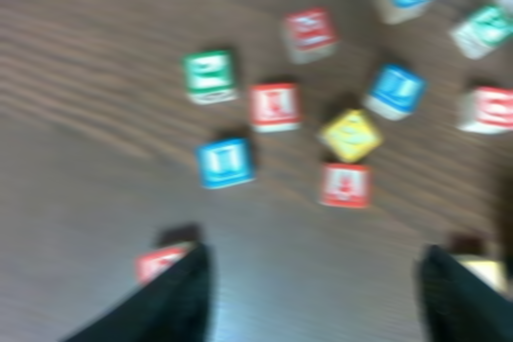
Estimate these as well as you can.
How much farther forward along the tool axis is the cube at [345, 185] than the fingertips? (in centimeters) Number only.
16
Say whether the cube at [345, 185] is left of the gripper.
nope
